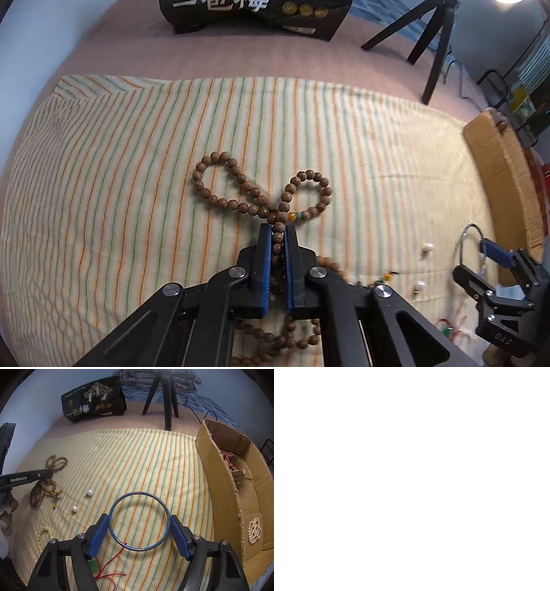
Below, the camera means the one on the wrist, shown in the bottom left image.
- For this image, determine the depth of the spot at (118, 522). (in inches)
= 4.8
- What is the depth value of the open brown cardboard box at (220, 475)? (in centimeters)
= 9.2
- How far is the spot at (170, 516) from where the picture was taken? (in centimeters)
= 11.1
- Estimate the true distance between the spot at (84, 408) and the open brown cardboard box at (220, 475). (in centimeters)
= 38.2
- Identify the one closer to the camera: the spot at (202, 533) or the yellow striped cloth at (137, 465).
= spot at (202, 533)
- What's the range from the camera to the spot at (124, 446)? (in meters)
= 0.185
